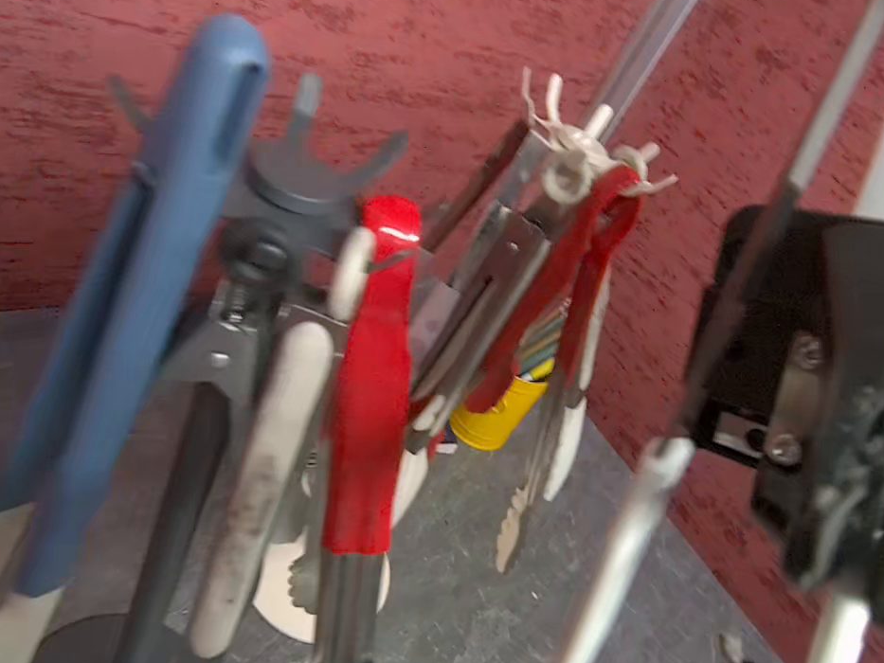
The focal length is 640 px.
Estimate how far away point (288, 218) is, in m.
0.171
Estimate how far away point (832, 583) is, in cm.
8.1
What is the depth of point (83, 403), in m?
0.174
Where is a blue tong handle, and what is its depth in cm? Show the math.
Pixel: (127, 300)
Edge pixels: (78, 284), (174, 323)
Size in the image = √((174 − 78)² + (323 − 284)²) = 104 px
Actual size ≈ 2.7 cm
Distance = focal length × actual size / size in the image = 640 × 2.7 / 104 = 16.6 cm
